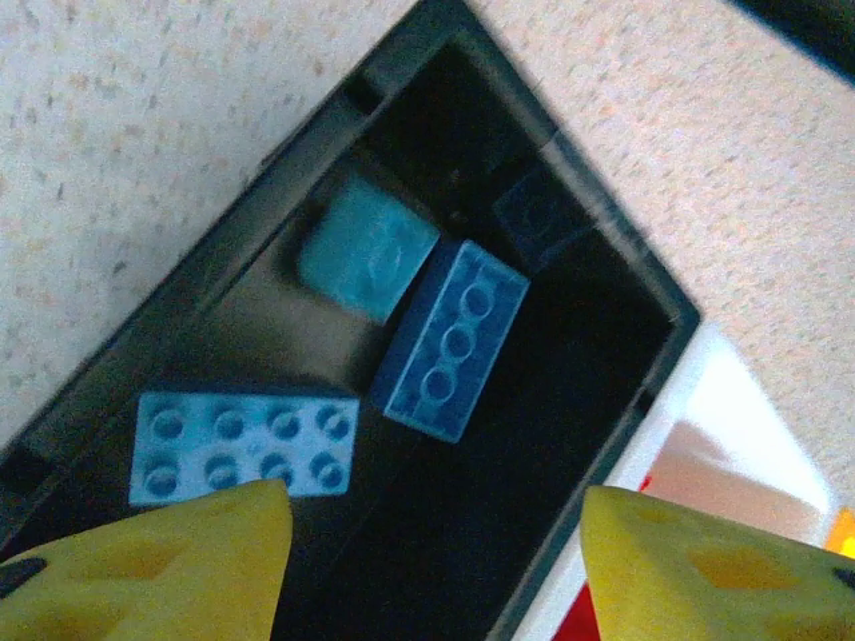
Suppose the blue brick at pixel (203, 444) is dragged straight away from the blue lego at pixel (449, 337). Which way does it move in the camera's view, left or right?
=> Left
Sorting by position in the frame with the lowest in the image listed first, which of the blue brick at pixel (203, 444) or the blue lego at pixel (449, 337) comes first?
=> The blue brick
Copying the photo's arrangement of the blue lego at pixel (449, 337) and the blue brick at pixel (203, 444) onto a shelf, which side would the blue lego at pixel (449, 337) occupy, left or right?
=> Right
